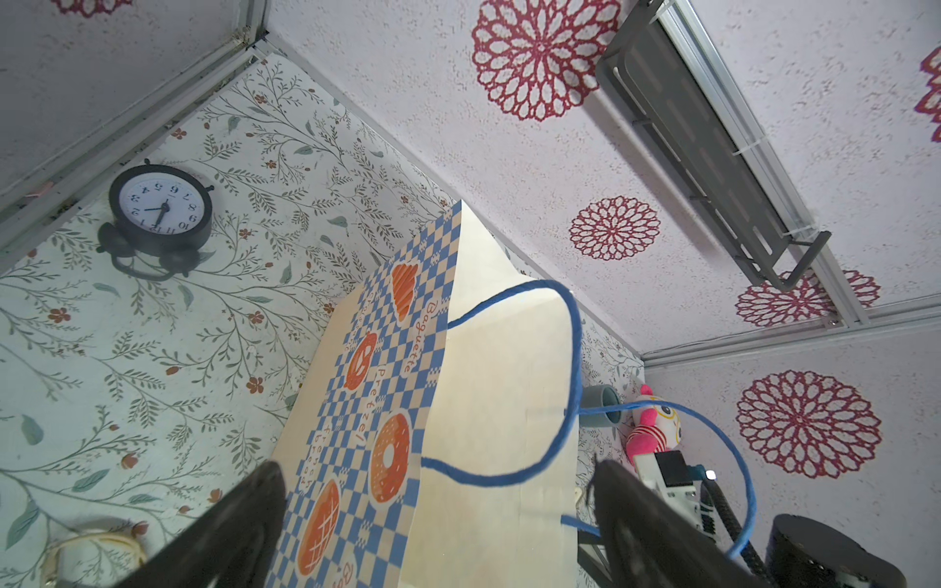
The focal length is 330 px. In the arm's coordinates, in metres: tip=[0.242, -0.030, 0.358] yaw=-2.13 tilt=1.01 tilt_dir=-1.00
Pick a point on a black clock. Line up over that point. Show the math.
Black clock: pixel (160, 208)
Where the gripper would land: (255, 456)
Gap right in the picture ≈ -0.140 m
Gap up in the picture ≈ 0.229 m
Picture right, in the arm's axes = (cos(yaw), sin(yaw)) = (cos(-2.13), sin(-2.13)) = (-0.531, -0.848)
Picture up, in the arm's axes = (-sin(yaw), cos(yaw)) = (0.848, -0.531)
Move = gap right × picture right + gap up × picture up = -0.140 × (-0.531, -0.848) + 0.229 × (0.848, -0.531) = (0.269, -0.003) m
Target = tip + move = (0.242, -0.030) + (0.269, -0.003) = (0.511, -0.033) m
Distance to move = √(0.269² + (-0.003)²) = 0.269 m
Lined up already (within 0.02 m)? 0.269 ≥ 0.02, so no
